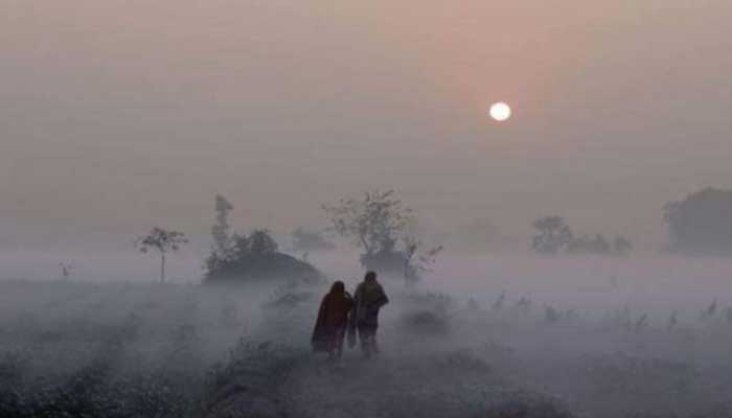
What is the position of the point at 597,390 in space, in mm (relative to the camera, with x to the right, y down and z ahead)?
(6898, 5403, 26250)

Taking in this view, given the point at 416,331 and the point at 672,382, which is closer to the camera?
the point at 672,382

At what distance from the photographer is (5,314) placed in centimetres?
4238

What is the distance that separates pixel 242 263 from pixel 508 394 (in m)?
46.1

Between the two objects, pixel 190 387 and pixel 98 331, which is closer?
pixel 190 387

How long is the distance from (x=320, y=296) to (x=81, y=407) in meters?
28.2

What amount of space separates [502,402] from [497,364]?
21.2ft

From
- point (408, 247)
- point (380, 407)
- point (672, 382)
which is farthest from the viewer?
point (408, 247)

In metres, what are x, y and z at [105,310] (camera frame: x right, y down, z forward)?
(-13.21, 5.16, 44.62)

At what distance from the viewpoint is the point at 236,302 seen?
167 ft

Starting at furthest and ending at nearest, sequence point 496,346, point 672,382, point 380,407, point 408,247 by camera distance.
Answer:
point 408,247, point 496,346, point 672,382, point 380,407

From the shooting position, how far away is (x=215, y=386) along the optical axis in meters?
24.8

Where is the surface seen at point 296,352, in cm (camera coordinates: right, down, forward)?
(-225, 466, 2856)

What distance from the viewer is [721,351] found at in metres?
34.8

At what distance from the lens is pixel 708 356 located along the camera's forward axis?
3319cm

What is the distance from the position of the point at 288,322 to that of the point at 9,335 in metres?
11.0

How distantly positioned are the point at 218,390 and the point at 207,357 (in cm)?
577

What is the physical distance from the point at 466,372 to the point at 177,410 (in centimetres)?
900

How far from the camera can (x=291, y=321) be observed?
37938 millimetres

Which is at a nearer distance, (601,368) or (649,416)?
(649,416)

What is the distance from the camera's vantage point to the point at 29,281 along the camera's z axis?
222 feet

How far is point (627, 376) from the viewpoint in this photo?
27.6 m

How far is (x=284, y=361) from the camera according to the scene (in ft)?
88.9
